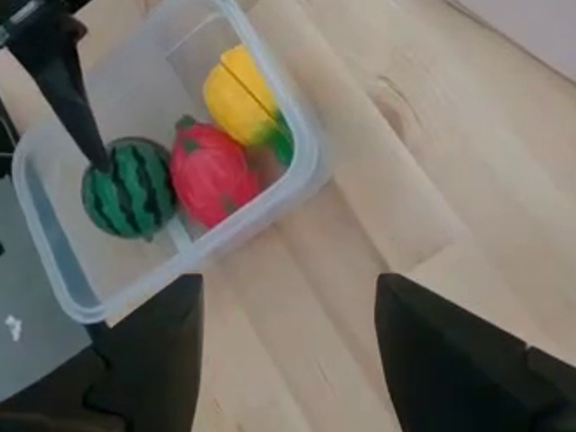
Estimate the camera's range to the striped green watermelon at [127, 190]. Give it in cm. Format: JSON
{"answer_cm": 33.5}

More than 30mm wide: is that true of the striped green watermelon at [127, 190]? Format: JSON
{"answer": true}

